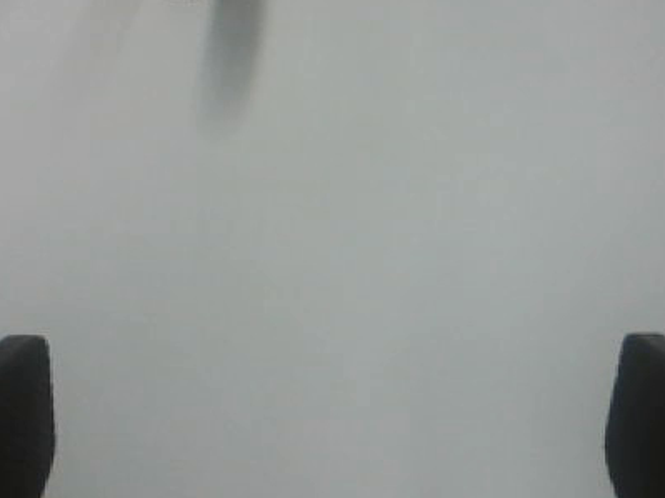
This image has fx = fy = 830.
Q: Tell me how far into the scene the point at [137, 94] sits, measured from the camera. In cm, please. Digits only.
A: 47.1
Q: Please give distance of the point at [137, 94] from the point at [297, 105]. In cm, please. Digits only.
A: 9.2
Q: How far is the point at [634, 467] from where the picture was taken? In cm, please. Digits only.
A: 11.6
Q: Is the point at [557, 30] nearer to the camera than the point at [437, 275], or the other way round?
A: point at [437, 275]
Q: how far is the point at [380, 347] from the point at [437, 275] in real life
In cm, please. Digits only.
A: 4.7
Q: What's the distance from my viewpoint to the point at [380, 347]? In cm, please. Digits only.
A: 38.0
